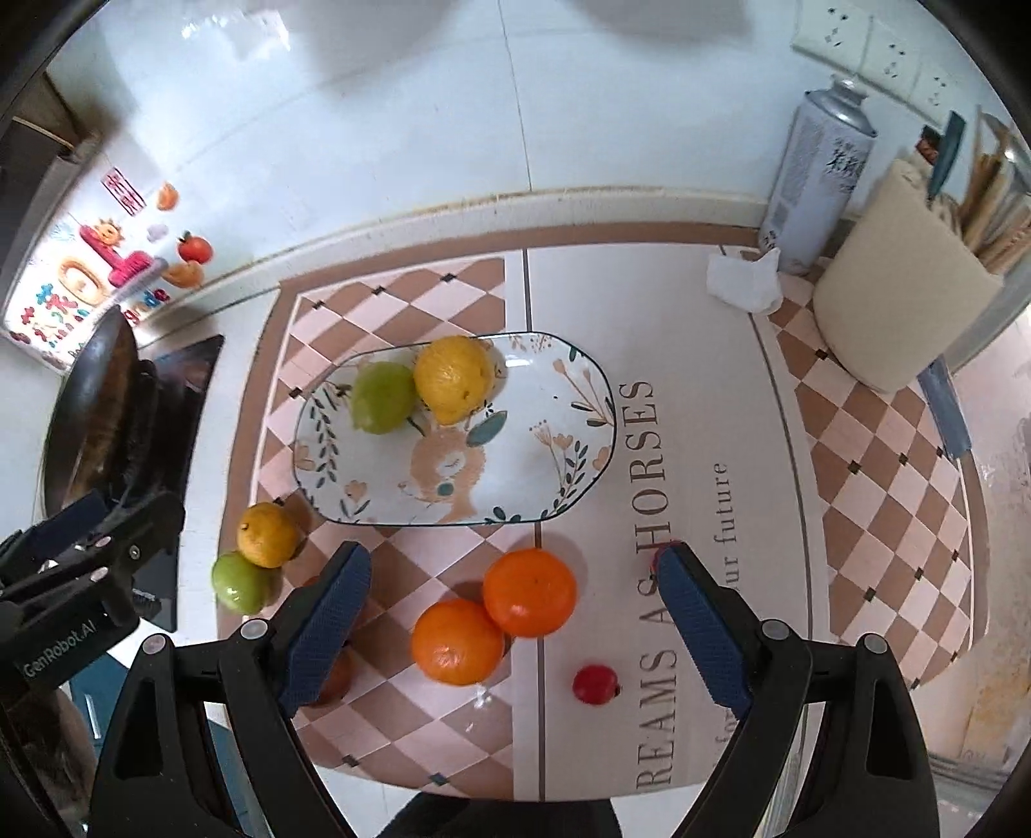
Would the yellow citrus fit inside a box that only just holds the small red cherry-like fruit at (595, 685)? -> No
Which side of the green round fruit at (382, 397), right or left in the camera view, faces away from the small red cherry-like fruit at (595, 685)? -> Left
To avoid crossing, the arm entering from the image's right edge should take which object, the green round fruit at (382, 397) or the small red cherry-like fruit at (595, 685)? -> The small red cherry-like fruit
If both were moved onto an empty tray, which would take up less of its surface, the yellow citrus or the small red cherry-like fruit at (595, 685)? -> The small red cherry-like fruit
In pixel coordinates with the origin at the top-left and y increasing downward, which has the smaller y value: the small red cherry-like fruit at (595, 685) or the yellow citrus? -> The yellow citrus
